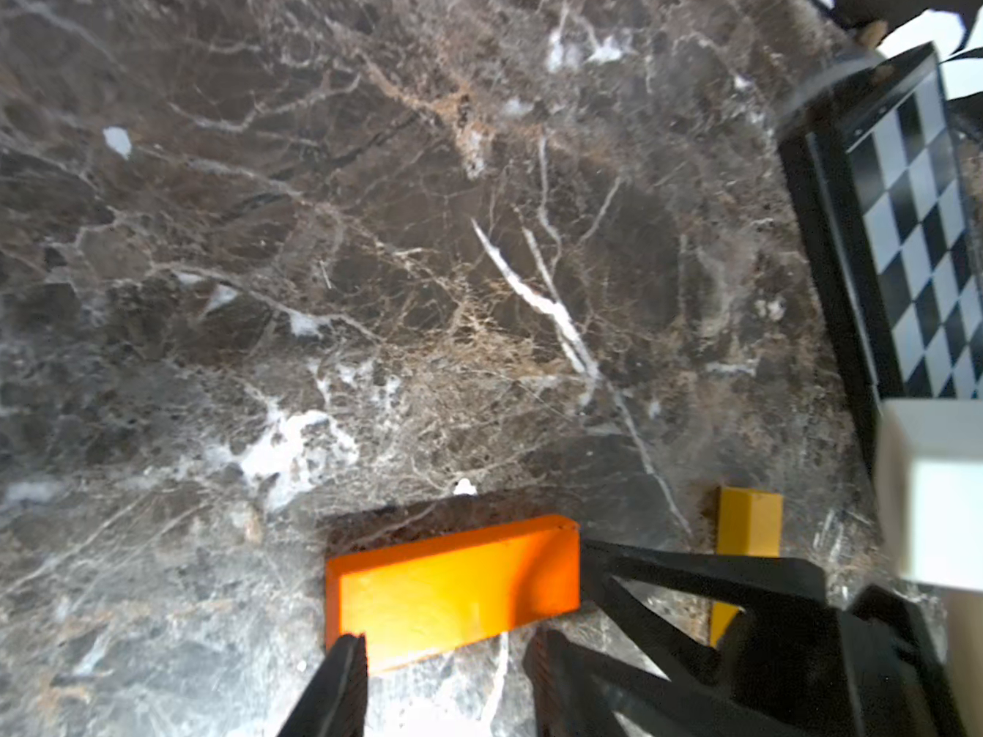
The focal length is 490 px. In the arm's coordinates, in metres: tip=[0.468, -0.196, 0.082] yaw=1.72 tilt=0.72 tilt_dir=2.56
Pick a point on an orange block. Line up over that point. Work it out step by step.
Orange block: pixel (433, 595)
Going straight down, the gripper lands at: (356, 575)
Error right in the image ≈ 0.024 m
Error up in the image ≈ -0.009 m
Image right, in the arm's axes = (cos(yaw), sin(yaw)) = (cos(1.72), sin(1.72)) = (-0.149, 0.989)
Image up, in the arm's axes = (-sin(yaw), cos(yaw)) = (-0.989, -0.149)
Move = error right × image right + error up × image up = 0.024 × (-0.149, 0.989) + (-0.009) × (-0.989, -0.149) = (0.005, 0.025) m
New position = tip + move = (0.468, -0.196) + (0.005, 0.025) = (0.473, -0.171) m
Length of the move = √(0.005² + 0.025²) = 0.025 m
Lined up to begin with (within 0.02 m)? 0.025 ≥ 0.02, so no
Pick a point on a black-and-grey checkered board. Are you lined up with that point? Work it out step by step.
Black-and-grey checkered board: pixel (902, 155)
Going straight down, the gripper lands at: (356, 575)
Error right in the image ≈ 0.310 m
Error up in the image ≈ 0.172 m
Image right, in the arm's axes = (cos(yaw), sin(yaw)) = (cos(1.72), sin(1.72)) = (-0.149, 0.989)
Image up, in the arm's axes = (-sin(yaw), cos(yaw)) = (-0.989, -0.149)
Move = error right × image right + error up × image up = 0.310 × (-0.149, 0.989) + 0.172 × (-0.989, -0.149) = (-0.216, 0.281) m
New position = tip + move = (0.468, -0.196) + (-0.216, 0.281) = (0.252, 0.085) m
Length of the move = √((-0.216)² + 0.281²) = 0.354 m
Lined up (within 0.02 m)? 0.354 ≥ 0.02, so no
